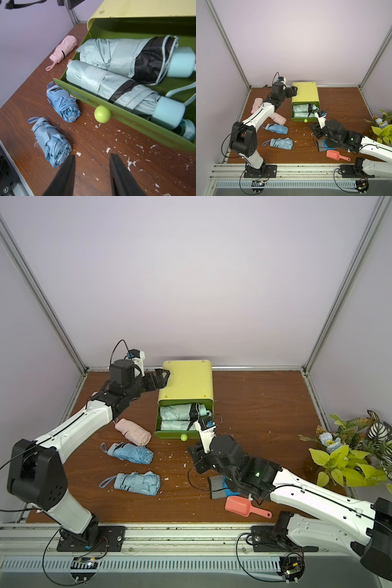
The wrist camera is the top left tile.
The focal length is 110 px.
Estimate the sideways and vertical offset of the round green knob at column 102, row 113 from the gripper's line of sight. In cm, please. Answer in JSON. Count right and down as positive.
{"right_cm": 2.1, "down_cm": -0.3}
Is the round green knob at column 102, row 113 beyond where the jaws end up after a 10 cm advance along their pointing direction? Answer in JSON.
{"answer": false}
